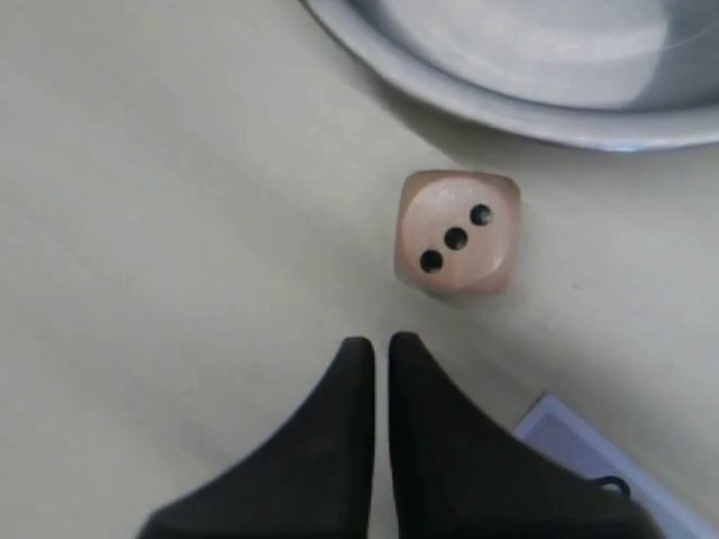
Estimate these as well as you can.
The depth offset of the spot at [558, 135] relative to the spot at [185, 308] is -6.5 cm.
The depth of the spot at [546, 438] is 15.8 cm.
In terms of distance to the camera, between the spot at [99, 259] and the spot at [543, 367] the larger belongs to the spot at [99, 259].
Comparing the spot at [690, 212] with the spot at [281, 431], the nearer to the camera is the spot at [281, 431].
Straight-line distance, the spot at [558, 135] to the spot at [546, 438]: 8.9 cm.
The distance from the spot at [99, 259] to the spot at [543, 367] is 14.5 cm.
